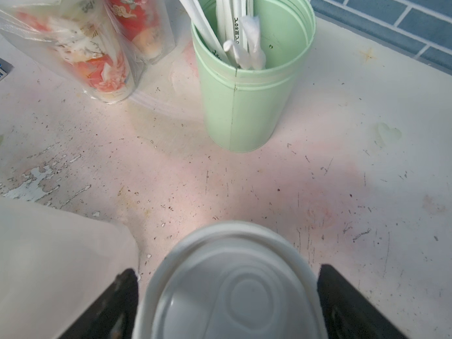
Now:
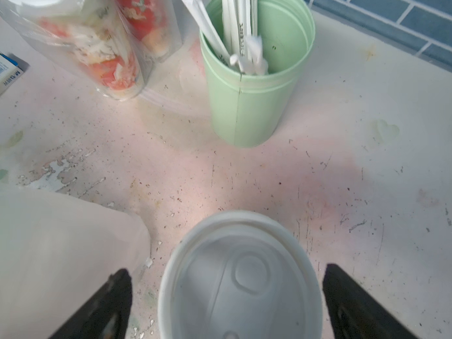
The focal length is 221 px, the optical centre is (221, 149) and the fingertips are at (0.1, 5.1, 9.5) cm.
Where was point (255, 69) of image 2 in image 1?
[251, 61]
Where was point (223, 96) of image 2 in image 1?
[217, 94]
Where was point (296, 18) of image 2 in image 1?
[295, 12]
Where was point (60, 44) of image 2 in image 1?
[40, 40]
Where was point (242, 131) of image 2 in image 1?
[238, 133]
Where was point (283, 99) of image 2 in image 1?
[281, 99]
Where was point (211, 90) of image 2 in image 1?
[205, 89]
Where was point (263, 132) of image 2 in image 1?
[260, 135]
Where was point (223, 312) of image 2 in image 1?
out of view
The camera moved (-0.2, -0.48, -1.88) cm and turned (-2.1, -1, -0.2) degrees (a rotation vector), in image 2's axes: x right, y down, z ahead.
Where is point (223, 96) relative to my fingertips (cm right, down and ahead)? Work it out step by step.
In image 1: (217, 94)
Lens distortion: small, but non-square pixels can throw off triangulation
Depth ~ 22.4 cm
Right of the camera ~ 0.2 cm
Down from the camera ~ -5.0 cm
From the fingertips = (right, down, depth) - fingertips = (0.2, -5.0, 22.4) - (0.1, 5.1, 9.5) = (0.1, -10.1, 12.9) cm
Is that point where the fingertips would close? no
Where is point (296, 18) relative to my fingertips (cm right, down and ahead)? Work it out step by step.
In image 1: (295, 12)
Lens distortion: small
Without the rotation = (295, 12) rotated by (2.1, 1, 0.2) degrees = (302, 0)
Shift in y = 0 - 18 = -18 px
Pixels from centre = 0 - 149 = -149 px
Depth = (focal length * move down - pixels from centre * move ahead) / shift = (221 * (-0.48) - (-149) * (-1.88)) / (-18) = (-106.08 - 280.12) / (-18) = -386.2 / (-18) = 21.5 cm
Right of the camera ~ 7.3 cm
Down from the camera ~ -12.0 cm
From the fingertips = (right, down, depth) - fingertips = (7.3, -12.0, 21.5) - (0.1, 5.1, 9.5) = (7.2, -17.1, 12.0) cm
Is that point where the fingertips would close? no
